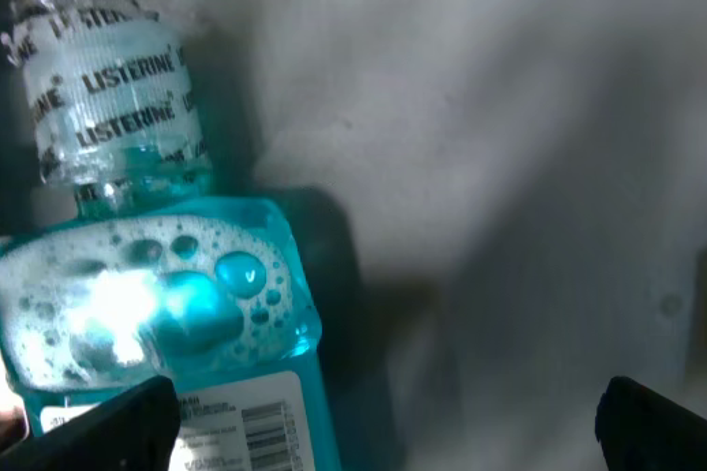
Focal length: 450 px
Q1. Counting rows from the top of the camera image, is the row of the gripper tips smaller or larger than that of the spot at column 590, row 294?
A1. Larger.

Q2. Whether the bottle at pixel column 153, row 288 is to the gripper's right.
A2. No.

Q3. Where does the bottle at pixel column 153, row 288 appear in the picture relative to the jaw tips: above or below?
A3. Above.

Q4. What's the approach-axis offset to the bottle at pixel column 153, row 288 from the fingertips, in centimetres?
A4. 1.0

